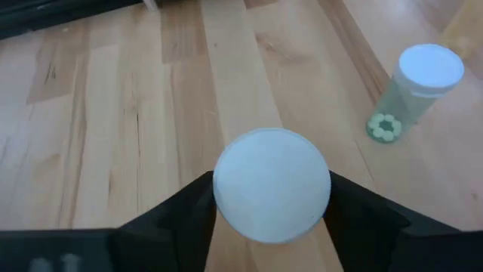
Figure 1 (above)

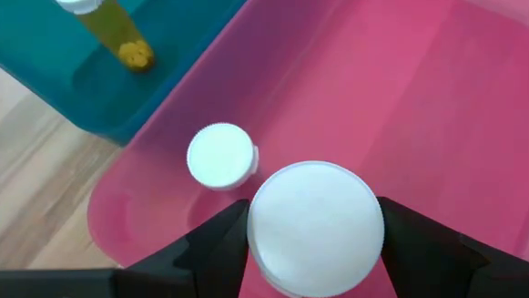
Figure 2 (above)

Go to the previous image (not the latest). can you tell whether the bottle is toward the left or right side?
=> right
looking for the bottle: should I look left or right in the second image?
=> left
